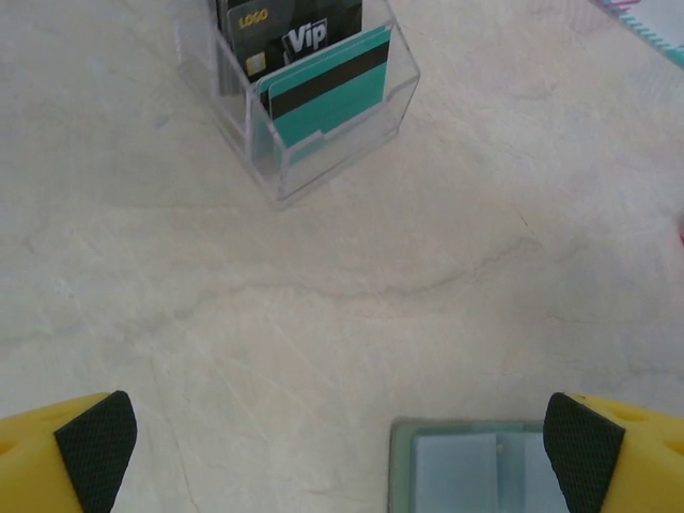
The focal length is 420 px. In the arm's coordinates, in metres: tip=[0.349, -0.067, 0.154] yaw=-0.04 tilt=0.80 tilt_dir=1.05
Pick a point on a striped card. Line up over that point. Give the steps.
Striped card: at (326, 91)
Where the gripper would land: (224, 383)
Gap right in the image: about 0.037 m
Gap up in the image: about 0.152 m
Image right, in the arm's axes = (cos(yaw), sin(yaw)) = (cos(-0.04), sin(-0.04)) = (0.999, -0.040)
Image up, in the arm's axes = (-sin(yaw), cos(yaw)) = (0.040, 0.999)
Move = gap right * image right + gap up * image up = 0.037 * (0.999, -0.040) + 0.152 * (0.040, 0.999) = (0.043, 0.150) m
Goal = tip + move = (0.349, -0.067) + (0.043, 0.150) = (0.392, 0.083) m
Distance to move = sqrt(0.043^2 + 0.150^2) = 0.156 m
Lined up before moving (within 0.02 m)? 0.156 >= 0.02, so no
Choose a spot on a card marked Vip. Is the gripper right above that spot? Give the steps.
Card marked Vip: at (294, 37)
Where the gripper would land: (224, 383)
Gap right in the image: about 0.015 m
Gap up in the image: about 0.169 m
Image right, in the arm's axes = (cos(yaw), sin(yaw)) = (cos(-0.04), sin(-0.04)) = (0.999, -0.040)
Image up, in the arm's axes = (-sin(yaw), cos(yaw)) = (0.040, 0.999)
Move = gap right * image right + gap up * image up = 0.015 * (0.999, -0.040) + 0.169 * (0.040, 0.999) = (0.022, 0.168) m
Goal = tip + move = (0.349, -0.067) + (0.022, 0.168) = (0.371, 0.101) m
Distance to move = sqrt(0.022^2 + 0.168^2) = 0.169 m
Lined up (within 0.02 m)? 0.169 >= 0.02, so no
